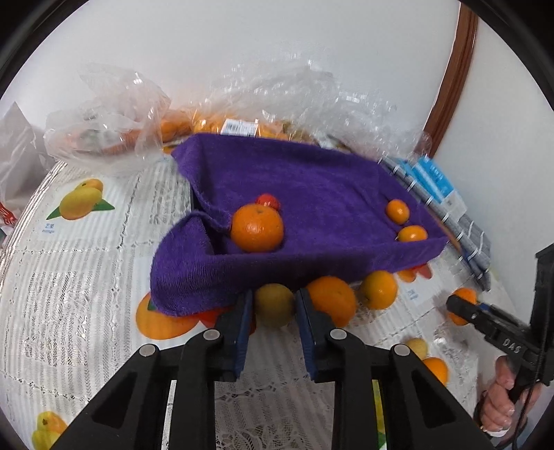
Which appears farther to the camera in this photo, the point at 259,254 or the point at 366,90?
the point at 366,90

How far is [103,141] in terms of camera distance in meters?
0.178

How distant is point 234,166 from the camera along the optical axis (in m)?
0.253

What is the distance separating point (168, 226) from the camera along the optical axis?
6.72 inches

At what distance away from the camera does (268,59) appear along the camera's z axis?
0.306 m

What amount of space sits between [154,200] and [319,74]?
0.422 metres

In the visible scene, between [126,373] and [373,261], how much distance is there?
181mm

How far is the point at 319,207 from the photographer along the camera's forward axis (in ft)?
0.794

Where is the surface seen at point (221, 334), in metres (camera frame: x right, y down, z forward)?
(-0.020, 0.037, 0.076)

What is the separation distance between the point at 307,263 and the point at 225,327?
0.242ft

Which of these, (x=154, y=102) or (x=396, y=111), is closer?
(x=154, y=102)

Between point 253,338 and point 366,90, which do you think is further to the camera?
point 366,90

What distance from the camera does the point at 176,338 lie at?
11.2 centimetres

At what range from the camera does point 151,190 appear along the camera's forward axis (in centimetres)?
19.6

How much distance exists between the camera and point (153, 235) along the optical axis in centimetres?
15.9

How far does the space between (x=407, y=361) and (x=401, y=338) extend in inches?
4.87

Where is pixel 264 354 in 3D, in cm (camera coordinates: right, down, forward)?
(-0.6, 7.2, 12.1)

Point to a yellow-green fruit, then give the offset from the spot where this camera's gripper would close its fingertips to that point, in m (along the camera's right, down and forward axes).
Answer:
(274, 305), offset (0.001, 0.002, -0.013)
